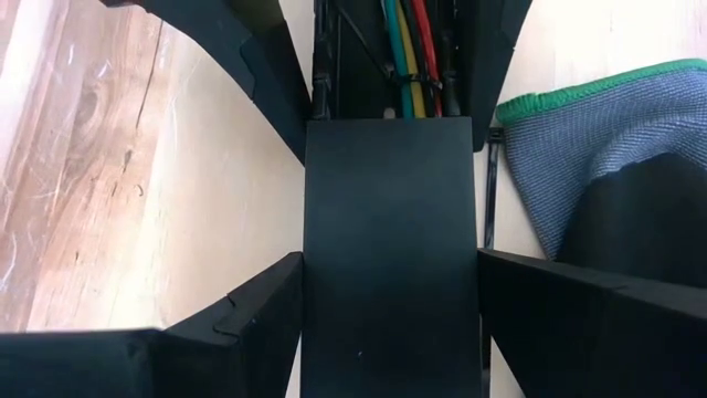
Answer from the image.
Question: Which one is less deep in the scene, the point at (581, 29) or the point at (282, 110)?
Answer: the point at (282, 110)

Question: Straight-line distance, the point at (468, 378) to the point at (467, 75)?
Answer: approx. 8.5 centimeters

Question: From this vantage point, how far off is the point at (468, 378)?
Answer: approx. 9.2 centimeters

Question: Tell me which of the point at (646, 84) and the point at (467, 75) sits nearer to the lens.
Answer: the point at (467, 75)

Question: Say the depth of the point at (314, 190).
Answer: approx. 10.2 centimeters

